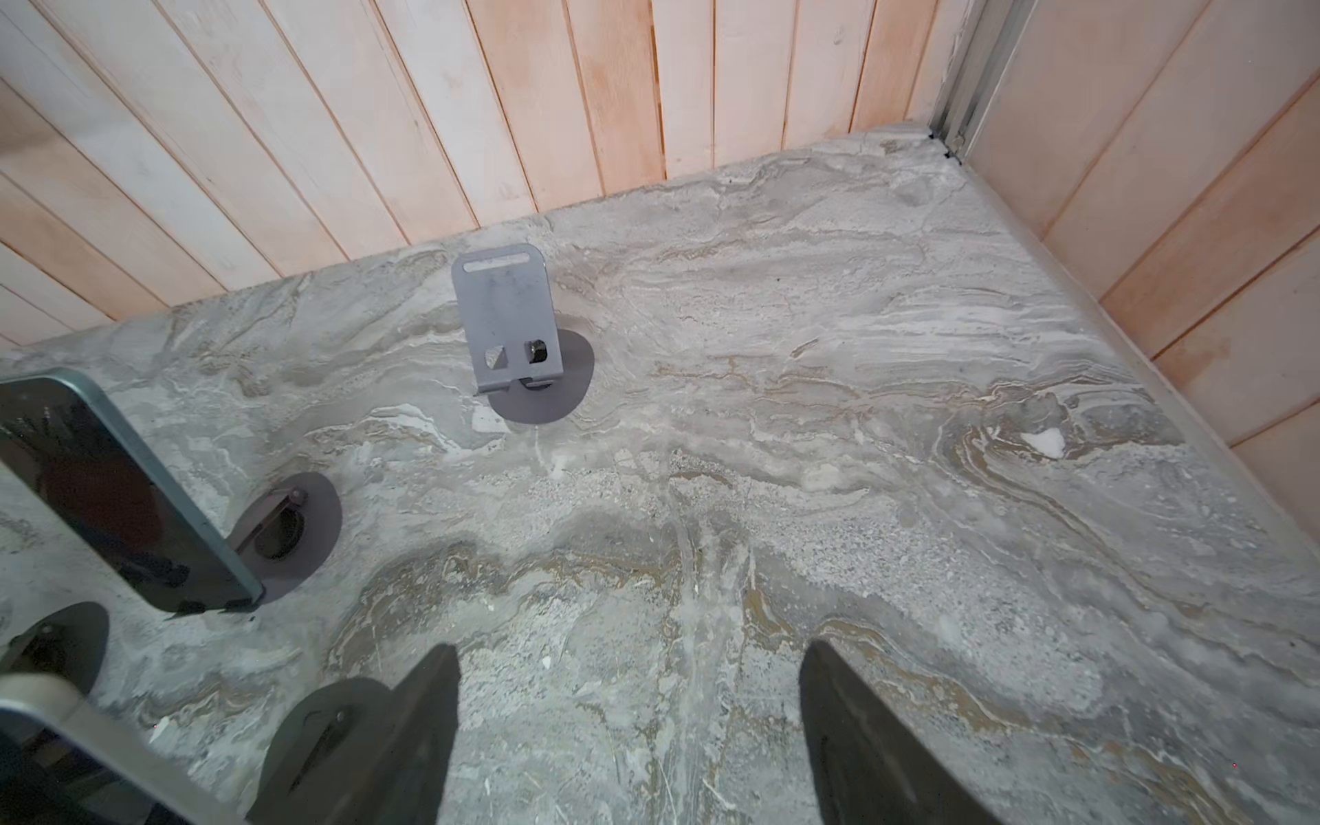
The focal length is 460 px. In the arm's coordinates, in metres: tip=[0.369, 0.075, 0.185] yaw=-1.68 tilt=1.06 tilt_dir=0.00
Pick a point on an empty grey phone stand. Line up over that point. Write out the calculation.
Empty grey phone stand: pixel (510, 335)
Spot straight below the gripper: (697, 711)
Gap right in the image ≈ -0.101 m
Gap up in the image ≈ 0.190 m
Image right, in the arm's axes = (cos(yaw), sin(yaw)) = (cos(-1.68), sin(-1.68)) = (-0.109, -0.994)
Image up, in the arm's axes = (-sin(yaw), cos(yaw)) = (0.994, -0.109)
Move = gap right * image right + gap up * image up = -0.101 * (-0.109, -0.994) + 0.190 * (0.994, -0.109) = (0.200, 0.080) m
Goal = tip + move = (0.369, 0.075) + (0.200, 0.080) = (0.569, 0.155) m
Length of the move = sqrt(0.200^2 + 0.080^2) = 0.215 m
Lined up before moving (within 0.02 m)? 0.215 >= 0.02, so no
